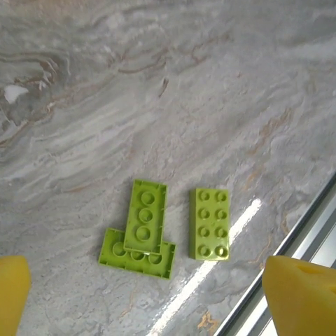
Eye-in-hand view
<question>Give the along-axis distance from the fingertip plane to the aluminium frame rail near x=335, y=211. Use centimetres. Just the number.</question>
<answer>17.7</answer>
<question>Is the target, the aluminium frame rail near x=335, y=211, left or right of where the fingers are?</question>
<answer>right</answer>
